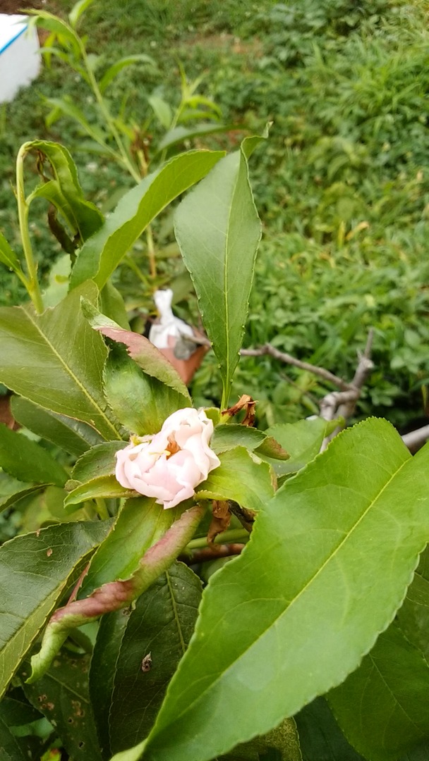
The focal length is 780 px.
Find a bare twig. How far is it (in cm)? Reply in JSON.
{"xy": [347, 397], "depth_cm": 44.1}
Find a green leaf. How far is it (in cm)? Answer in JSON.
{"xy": [222, 254], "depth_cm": 28.7}
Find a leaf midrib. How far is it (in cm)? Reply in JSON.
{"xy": [296, 599], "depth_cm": 21.6}
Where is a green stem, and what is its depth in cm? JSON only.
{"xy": [25, 234], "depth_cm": 29.4}
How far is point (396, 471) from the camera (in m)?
0.246
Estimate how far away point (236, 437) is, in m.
0.259
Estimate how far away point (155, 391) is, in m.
0.262
